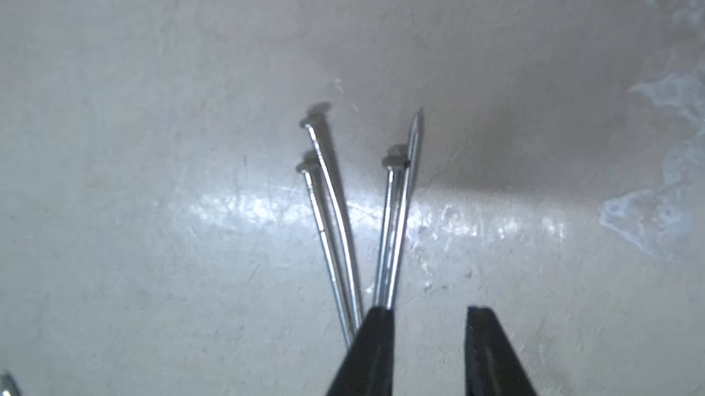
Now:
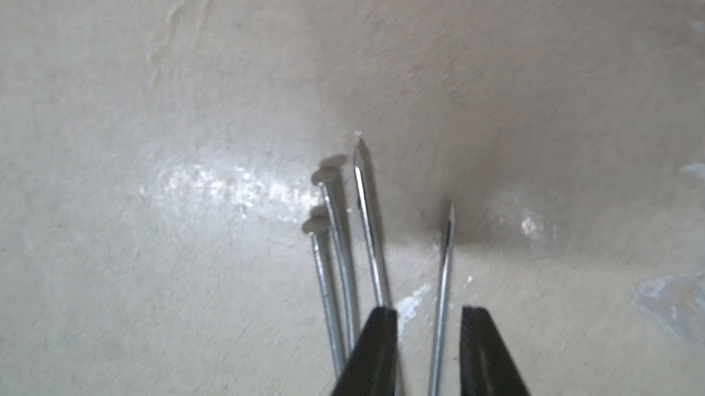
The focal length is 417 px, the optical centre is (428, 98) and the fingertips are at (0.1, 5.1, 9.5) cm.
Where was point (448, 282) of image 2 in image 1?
[429, 213]
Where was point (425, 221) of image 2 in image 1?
[403, 155]
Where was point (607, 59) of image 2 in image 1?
out of view
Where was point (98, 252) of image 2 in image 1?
[125, 207]
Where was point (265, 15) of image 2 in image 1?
out of view
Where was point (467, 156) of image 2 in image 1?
[434, 93]
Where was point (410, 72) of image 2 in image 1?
[377, 22]
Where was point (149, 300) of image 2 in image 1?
[170, 249]
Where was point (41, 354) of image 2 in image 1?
[81, 306]
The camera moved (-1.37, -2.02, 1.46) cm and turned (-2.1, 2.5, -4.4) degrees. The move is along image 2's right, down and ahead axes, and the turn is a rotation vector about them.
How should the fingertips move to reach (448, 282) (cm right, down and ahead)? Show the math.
In image 1: (429, 213)
Lens distortion: small
With the camera's turn undone = (429, 213) rotated by (2.1, -2.5, 4.4) degrees = (403, 196)
Parallax in y = 196 - 282 = -86 px
Pixels from centre = 196 - 98 = 98 px
Depth = (focal length * move down - pixels from centre * move ahead) / parallax = (417 * (-2.02) - 98 * 1.46) / (-86) = (-842.34 - 143.08) / (-86) = -985.42 / (-86) = 11.5 cm
Right of the camera: about 0.6 cm
Down from the camera: about 4.7 cm
From the fingertips = (right, down, depth) - fingertips = (0.6, 4.7, 11.5) - (0.1, 5.1, 9.5) = (0.5, -0.4, 2.0) cm
Is that point where the fingertips would close? no
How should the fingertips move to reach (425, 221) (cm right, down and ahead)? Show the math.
In image 1: (403, 155)
Lens distortion: small
With the camera's turn undone = (403, 155) rotated by (2.1, -2.5, 4.4) degrees = (381, 137)
Parallax in y = 137 - 221 = -84 px
Pixels from centre = 137 - 98 = 39 px
Depth = (focal length * move down - pixels from centre * move ahead) / parallax = (417 * (-2.02) - 39 * 1.46) / (-84) = (-842.34 - 56.94) / (-84) = -899.28 / (-84) = 10.7 cm
Right of the camera: about -0.1 cm
Down from the camera: about 2.9 cm
From the fingertips = (right, down, depth) - fingertips = (-0.1, 2.9, 10.7) - (0.1, 5.1, 9.5) = (-0.2, -2.2, 1.2) cm
Is that point where the fingertips would close? no
